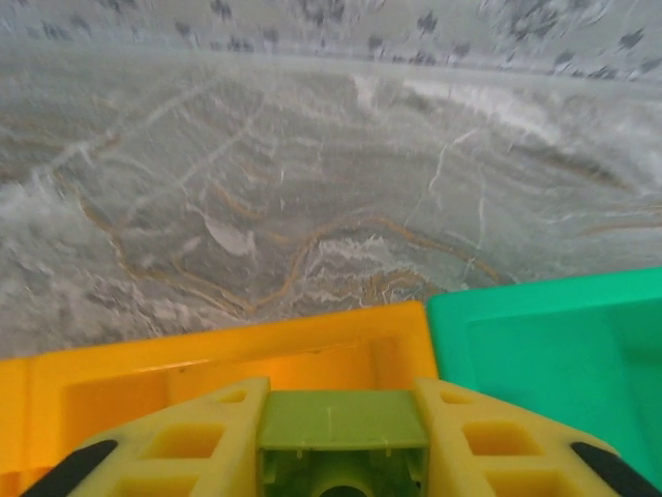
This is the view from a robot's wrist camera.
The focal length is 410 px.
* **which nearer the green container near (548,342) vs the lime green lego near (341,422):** lime green lego
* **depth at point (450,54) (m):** 0.243
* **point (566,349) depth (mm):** 197
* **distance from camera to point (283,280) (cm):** 20.6
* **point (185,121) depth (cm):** 22.5
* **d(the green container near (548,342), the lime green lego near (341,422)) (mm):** 159
